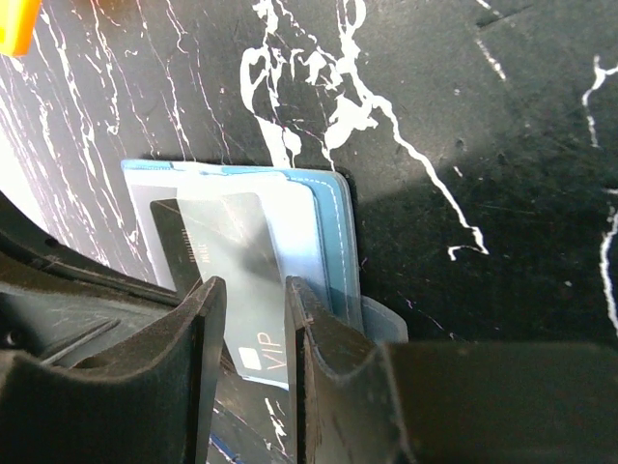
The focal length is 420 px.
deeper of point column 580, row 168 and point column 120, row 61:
point column 120, row 61
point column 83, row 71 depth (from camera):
23.2 cm
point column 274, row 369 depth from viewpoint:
18.6 cm
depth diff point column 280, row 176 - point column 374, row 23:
4.0 cm
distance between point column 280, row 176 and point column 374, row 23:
5.5 cm
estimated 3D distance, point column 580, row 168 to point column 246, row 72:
9.6 cm
